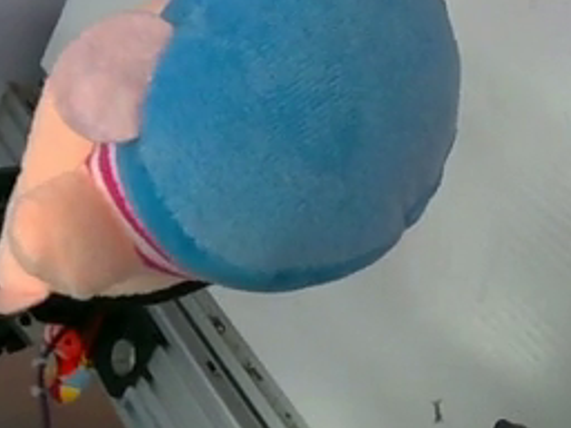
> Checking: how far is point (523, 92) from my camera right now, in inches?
18.0 in.
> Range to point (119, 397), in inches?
26.2 in.
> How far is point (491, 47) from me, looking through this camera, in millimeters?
478 mm.
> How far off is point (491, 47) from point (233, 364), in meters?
0.256 m.
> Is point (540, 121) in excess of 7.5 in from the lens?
Yes.
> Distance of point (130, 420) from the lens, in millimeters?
652 mm.
